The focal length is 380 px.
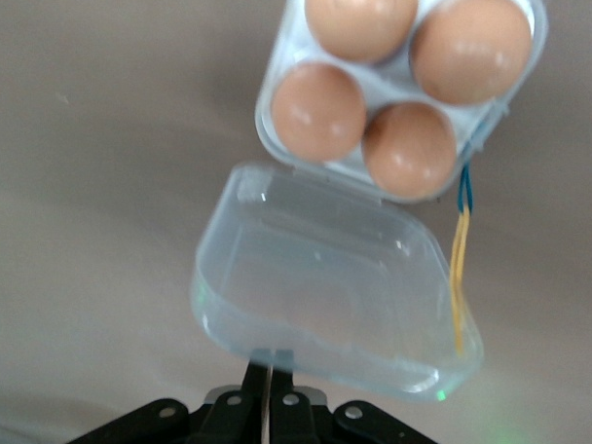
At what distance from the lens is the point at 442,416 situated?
39.1 cm

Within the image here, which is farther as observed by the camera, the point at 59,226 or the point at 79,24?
the point at 59,226

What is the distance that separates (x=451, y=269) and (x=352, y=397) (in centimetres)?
21.3

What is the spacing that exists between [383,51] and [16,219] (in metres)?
0.272

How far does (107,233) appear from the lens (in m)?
0.271

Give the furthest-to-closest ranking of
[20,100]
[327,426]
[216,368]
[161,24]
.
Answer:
[216,368] > [20,100] > [161,24] > [327,426]

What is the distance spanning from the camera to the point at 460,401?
1.222 ft

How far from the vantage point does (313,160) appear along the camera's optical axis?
6.47 inches

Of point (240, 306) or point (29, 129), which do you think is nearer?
point (240, 306)

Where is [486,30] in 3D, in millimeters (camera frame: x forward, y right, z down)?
(130, 65, -66)

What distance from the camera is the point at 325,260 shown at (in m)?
0.234

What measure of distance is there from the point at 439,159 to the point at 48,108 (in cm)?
21.6

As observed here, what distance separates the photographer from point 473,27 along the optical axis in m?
0.130

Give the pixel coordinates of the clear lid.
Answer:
(327, 288)

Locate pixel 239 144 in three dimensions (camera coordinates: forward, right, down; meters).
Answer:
(0.224, -0.034, -0.046)

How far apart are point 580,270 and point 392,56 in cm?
21.8

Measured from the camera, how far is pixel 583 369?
0.329 metres

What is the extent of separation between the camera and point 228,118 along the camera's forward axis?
0.215 meters
